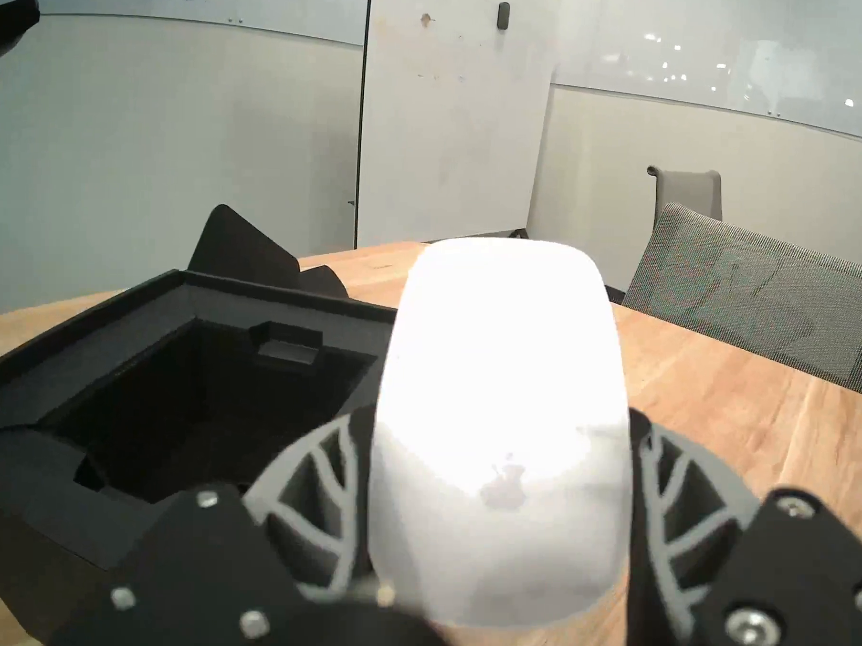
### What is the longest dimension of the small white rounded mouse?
Estimated 9.9 centimetres.

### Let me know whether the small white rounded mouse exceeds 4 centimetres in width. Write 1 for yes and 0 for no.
1

